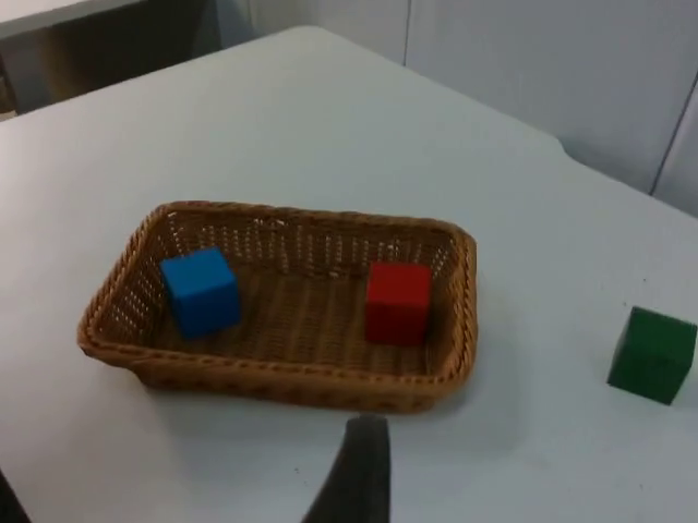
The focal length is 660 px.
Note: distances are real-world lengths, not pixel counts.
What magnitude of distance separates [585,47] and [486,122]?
150 mm

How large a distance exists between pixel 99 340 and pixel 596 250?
0.473 m

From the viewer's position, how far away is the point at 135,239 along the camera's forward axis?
1.875ft

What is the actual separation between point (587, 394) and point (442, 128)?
428mm

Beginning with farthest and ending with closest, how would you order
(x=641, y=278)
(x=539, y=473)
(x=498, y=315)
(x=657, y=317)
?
1. (x=641, y=278)
2. (x=498, y=315)
3. (x=657, y=317)
4. (x=539, y=473)

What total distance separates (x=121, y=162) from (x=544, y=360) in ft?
1.682

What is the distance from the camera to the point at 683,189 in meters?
0.743

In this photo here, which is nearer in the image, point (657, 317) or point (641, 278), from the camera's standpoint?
point (657, 317)

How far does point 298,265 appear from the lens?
620 millimetres

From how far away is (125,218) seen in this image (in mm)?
689

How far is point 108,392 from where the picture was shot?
1.726 feet

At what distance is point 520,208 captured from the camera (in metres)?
0.721

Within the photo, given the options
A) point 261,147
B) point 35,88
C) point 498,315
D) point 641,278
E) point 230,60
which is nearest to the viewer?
point 498,315

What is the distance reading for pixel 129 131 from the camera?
819 millimetres

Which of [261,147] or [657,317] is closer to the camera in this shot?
[657,317]

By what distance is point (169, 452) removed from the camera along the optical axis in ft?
1.599

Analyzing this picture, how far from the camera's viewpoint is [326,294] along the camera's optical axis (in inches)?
23.70

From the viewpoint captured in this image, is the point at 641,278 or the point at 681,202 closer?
the point at 641,278

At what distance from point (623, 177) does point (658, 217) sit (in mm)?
96

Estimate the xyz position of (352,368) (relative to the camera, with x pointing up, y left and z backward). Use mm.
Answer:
(-72, -4, -537)

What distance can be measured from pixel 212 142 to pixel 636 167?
1.636 feet

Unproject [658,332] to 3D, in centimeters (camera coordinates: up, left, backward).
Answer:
(-4.1, -24.0, -51.8)

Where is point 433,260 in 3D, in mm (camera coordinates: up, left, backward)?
(18, -77, -597)
